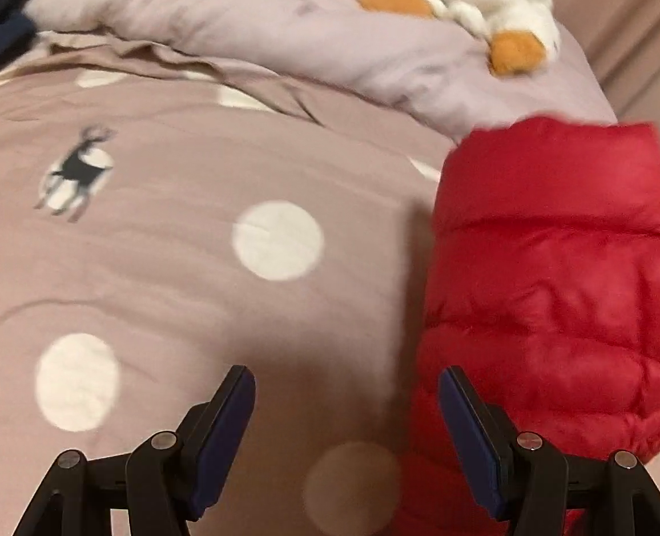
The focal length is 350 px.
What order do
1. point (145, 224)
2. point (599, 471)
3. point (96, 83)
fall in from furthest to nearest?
point (96, 83) → point (145, 224) → point (599, 471)

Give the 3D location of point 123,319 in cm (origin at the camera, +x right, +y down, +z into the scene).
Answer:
(-14.1, 3.4, 20.8)

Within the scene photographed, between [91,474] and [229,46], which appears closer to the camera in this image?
[91,474]

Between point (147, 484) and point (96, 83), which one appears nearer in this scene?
point (147, 484)

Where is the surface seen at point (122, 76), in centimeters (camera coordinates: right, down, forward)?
(-23.5, -21.6, 30.1)

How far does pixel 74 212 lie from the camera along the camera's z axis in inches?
9.03

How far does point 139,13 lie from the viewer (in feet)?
0.954

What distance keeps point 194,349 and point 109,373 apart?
0.063 metres

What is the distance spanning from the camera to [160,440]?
70 mm

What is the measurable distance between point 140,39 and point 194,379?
1.265ft

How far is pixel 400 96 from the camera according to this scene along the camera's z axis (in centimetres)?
33.2

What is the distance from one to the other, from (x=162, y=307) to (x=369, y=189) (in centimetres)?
19.4

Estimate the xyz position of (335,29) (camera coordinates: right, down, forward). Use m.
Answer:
(0.003, -0.241, 0.296)

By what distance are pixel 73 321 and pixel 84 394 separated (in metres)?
0.052

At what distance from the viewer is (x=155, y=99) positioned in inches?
11.53

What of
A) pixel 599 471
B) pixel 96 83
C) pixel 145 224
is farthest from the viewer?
pixel 96 83

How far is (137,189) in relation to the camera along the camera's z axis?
0.252m

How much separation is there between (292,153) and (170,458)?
0.900 feet

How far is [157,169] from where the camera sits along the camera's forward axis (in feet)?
0.865

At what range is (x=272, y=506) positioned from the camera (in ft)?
0.586

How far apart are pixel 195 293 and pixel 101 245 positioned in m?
0.088

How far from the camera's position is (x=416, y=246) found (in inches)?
11.31

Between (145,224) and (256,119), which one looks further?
(256,119)
